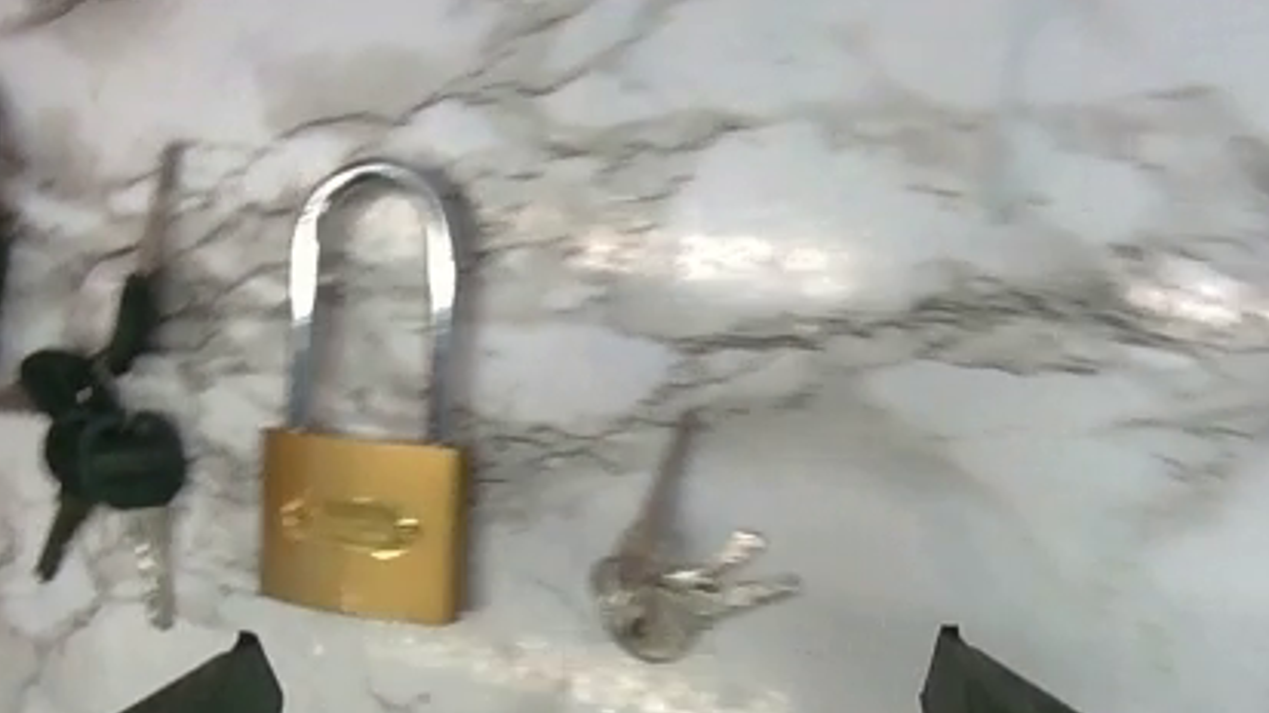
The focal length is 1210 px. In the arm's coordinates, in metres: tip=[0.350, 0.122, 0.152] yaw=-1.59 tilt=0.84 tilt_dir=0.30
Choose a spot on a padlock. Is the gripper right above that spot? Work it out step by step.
Padlock: pixel (364, 514)
Going straight down, the gripper lands at: (821, 544)
Error right in the picture: about -0.112 m
Error up in the picture: about 0.007 m
Picture right, in the arm's axes = (cos(yaw), sin(yaw)) = (cos(-1.59), sin(-1.59)) = (-0.019, -1.000)
Picture up, in the arm's axes = (-sin(yaw), cos(yaw)) = (1.000, -0.019)
Move = error right * picture right + error up * picture up = -0.112 * (-0.019, -1.000) + 0.007 * (1.000, -0.019) = (0.009, 0.112) m
Target = tip + move = (0.350, 0.122) + (0.009, 0.112) = (0.359, 0.234) m
Length of the move = sqrt(0.009^2 + 0.112^2) = 0.112 m
Lined up (within 0.02 m)? 0.112 >= 0.02, so no
